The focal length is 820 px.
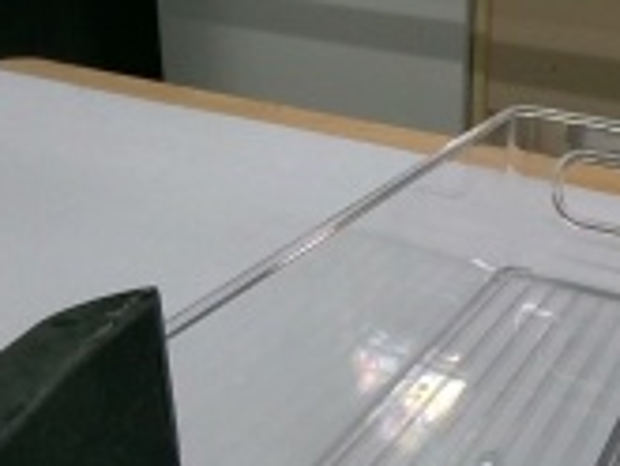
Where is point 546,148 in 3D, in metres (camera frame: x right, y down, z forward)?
(0.094, -0.034, 0.315)

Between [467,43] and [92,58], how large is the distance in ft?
2.38

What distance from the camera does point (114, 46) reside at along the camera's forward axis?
1.69 m

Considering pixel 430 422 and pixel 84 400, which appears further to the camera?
pixel 430 422

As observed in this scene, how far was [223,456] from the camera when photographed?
0.21m

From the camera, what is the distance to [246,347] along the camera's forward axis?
20.3 centimetres

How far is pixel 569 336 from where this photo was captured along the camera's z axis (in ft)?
0.97

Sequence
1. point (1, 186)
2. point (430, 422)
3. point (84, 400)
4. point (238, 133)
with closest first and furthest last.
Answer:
1. point (84, 400)
2. point (430, 422)
3. point (1, 186)
4. point (238, 133)

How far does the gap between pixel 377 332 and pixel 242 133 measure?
11.57 inches

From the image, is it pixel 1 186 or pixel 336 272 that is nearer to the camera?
pixel 336 272

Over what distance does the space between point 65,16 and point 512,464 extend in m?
1.59

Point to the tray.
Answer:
(306, 242)

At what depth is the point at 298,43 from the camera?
69.61 inches

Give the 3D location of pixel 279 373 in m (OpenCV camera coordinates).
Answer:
(-0.007, 0.037, 0.218)

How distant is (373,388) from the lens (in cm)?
26.8

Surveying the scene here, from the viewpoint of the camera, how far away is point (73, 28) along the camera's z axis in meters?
1.67

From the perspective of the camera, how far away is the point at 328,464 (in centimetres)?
24.3
